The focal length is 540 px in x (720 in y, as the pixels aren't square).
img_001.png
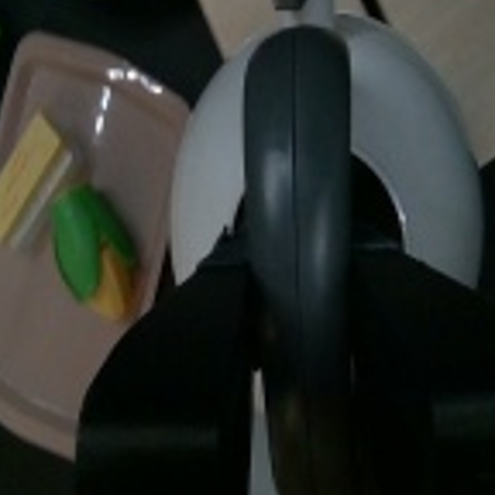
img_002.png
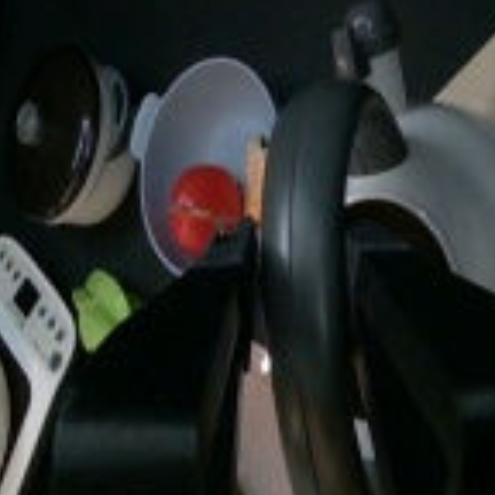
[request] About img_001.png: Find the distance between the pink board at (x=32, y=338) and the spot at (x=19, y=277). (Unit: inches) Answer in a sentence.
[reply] A string stretched from the pink board at (x=32, y=338) to the spot at (x=19, y=277) would measure 1.5 in.
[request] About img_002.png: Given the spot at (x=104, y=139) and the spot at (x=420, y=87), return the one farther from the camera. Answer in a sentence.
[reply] Of the spot at (x=104, y=139) and the spot at (x=420, y=87), the camera is farther from the spot at (x=104, y=139).
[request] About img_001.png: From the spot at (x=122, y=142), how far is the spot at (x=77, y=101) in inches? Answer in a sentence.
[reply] The spot at (x=77, y=101) lies at a distance from the spot at (x=122, y=142) of about 1.8 in.
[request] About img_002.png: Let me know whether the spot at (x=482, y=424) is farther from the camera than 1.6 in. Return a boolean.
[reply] true
